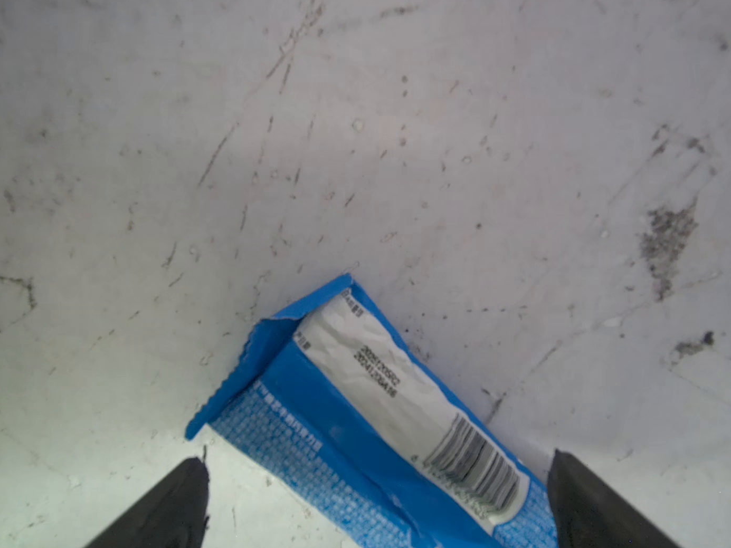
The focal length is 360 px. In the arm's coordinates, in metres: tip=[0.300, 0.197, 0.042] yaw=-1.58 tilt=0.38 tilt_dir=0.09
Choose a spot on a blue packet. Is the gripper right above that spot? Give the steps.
Blue packet: at (366, 430)
Spot straight below the gripper: (370, 455)
Error right in the image ≈ -0.001 m
Error up in the image ≈ 0.007 m
Image right, in the arm's axes = (cos(yaw), sin(yaw)) = (cos(-1.58), sin(-1.58)) = (-0.009, -1.000)
Image up, in the arm's axes = (-sin(yaw), cos(yaw)) = (1.000, -0.009)
Move = error right × image right + error up × image up = -0.001 × (-0.009, -1.000) + 0.007 × (1.000, -0.009) = (0.007, 0.001) m
Goal = tip + move = (0.300, 0.197) + (0.007, 0.001) = (0.307, 0.198) m
Distance to move = √(0.007² + 0.001²) = 0.007 m
Lined up (within 0.02 m)? 0.007 < 0.02, so yes
